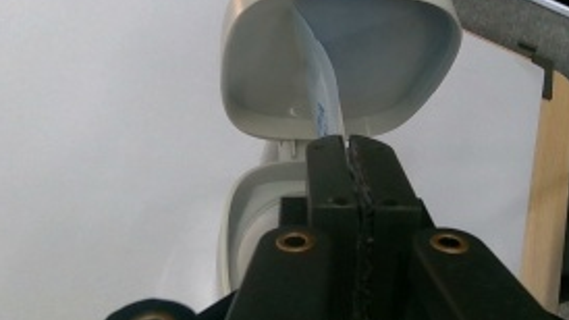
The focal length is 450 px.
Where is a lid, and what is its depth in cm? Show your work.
Position in the image: (366, 13)
Edge pixels: (223, 48), (457, 48)
Size in the image = 457 − 223 = 234 px
Real size ≈ 7.3 cm
Distance from the camera = focal length × real size ÷ size in the image = 450 × 7.3 ÷ 234 = 14.0 cm
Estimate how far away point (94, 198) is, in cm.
26.0
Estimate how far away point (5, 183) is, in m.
0.25
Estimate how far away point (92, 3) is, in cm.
31.2
